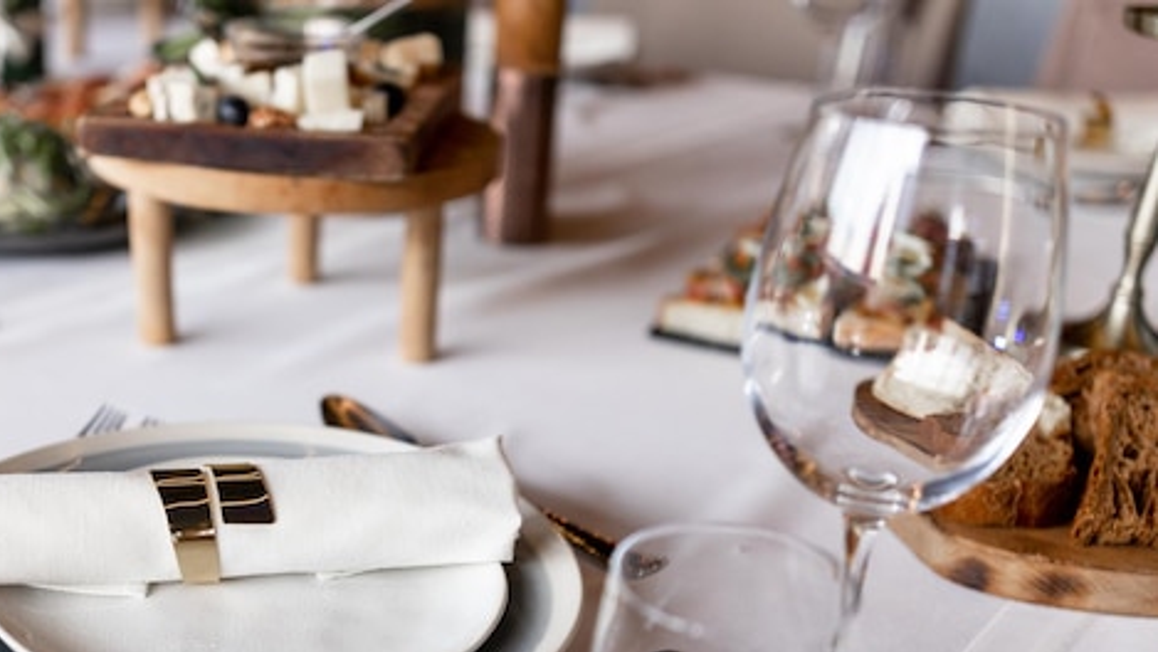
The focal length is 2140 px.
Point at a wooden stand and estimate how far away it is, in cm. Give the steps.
Position in the image: (307, 201)
Edges: (129, 230), (495, 176)
Apparent span = √((495 - 129)² + (230 - 176)²) = 370 px
True span ≈ 20.2 cm
Distance = focal length · true span / apparent span = 2140 · 20.2 / 370 = 116.8 cm
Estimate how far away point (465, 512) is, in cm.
83.7
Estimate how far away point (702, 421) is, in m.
1.11
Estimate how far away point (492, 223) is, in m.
1.44
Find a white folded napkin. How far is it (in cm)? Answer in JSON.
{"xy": [295, 539], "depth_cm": 83.2}
